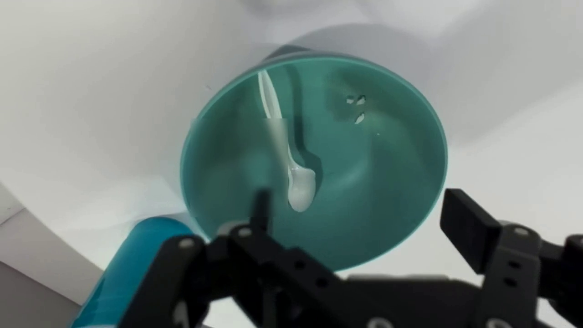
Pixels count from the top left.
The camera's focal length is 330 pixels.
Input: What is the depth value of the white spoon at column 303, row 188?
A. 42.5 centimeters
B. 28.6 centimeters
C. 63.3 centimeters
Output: B
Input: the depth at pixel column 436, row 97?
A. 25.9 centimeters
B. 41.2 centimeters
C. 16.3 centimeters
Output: A
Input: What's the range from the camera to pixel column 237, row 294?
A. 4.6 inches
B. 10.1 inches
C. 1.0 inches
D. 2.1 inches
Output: A
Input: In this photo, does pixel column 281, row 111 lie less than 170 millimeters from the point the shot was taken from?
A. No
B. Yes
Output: A
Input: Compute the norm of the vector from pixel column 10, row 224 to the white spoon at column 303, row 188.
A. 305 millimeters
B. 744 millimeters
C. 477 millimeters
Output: B
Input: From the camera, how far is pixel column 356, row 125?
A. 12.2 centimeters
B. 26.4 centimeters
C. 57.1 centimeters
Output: B
